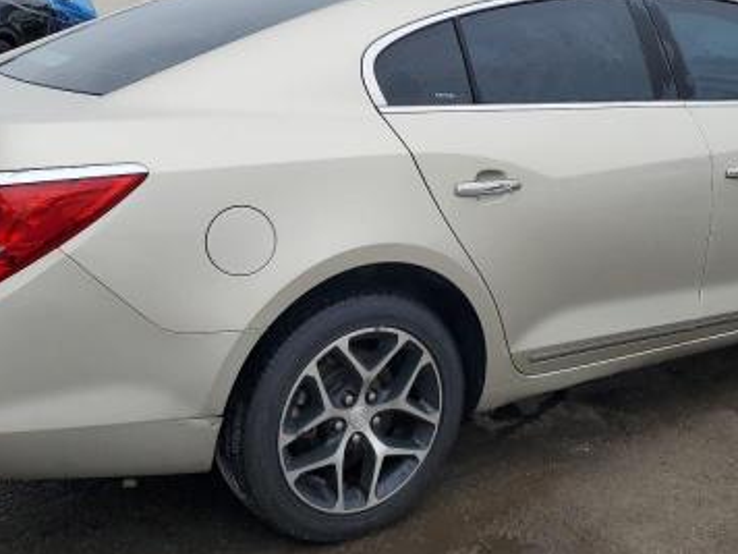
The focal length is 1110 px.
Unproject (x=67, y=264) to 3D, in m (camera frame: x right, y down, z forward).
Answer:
(-0.67, -0.03, 2.50)

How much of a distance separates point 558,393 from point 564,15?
1451 mm

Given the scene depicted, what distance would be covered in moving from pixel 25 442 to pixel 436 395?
3.68ft

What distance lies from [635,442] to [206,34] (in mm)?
1940

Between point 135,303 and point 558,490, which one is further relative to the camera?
point 558,490

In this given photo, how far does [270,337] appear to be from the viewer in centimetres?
280

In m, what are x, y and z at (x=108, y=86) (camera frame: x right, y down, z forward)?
(-0.68, -0.50, 2.92)

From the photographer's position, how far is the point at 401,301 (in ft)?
9.79

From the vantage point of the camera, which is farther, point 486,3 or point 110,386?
point 486,3

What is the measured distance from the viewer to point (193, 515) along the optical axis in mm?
3283

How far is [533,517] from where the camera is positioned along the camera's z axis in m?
3.24

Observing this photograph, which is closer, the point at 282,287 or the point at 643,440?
the point at 282,287

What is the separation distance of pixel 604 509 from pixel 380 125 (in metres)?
1.33

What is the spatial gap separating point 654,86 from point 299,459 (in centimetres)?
166

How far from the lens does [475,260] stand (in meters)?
3.05

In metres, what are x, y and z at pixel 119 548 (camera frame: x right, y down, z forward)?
(-0.69, 0.75, 3.11)

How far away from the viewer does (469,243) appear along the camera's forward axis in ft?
9.95

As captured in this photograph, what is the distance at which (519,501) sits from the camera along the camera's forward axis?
3333mm

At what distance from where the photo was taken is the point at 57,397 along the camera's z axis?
2.57 meters

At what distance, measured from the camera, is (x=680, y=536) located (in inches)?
123

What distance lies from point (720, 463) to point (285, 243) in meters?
1.74
